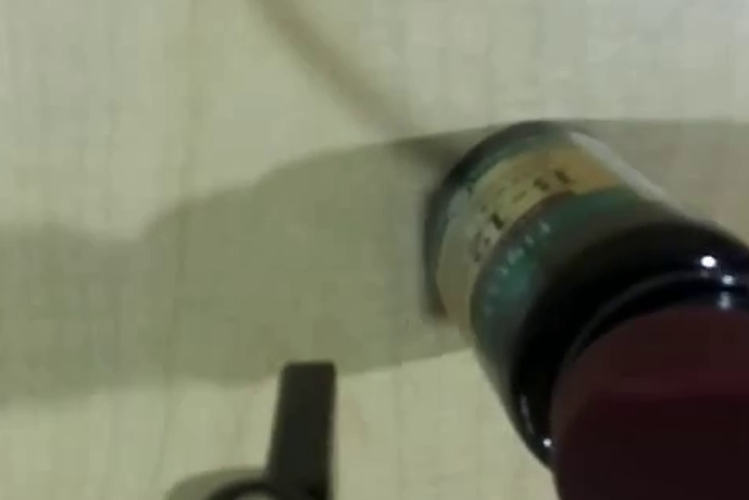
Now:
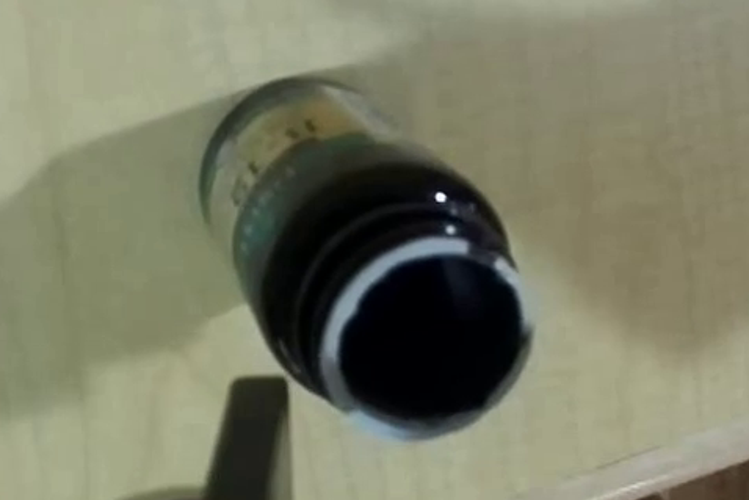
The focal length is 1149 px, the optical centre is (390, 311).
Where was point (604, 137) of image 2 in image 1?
out of view
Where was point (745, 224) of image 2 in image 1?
out of view
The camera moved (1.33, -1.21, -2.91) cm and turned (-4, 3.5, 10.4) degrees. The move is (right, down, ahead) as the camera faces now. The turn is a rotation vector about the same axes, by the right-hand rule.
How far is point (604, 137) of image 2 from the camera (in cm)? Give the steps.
In image 1: out of view, so can't triangulate
Estimated depth ~ 28.1 cm
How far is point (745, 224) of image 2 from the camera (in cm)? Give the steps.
In image 1: out of view, so can't triangulate
Estimated depth ~ 30.4 cm
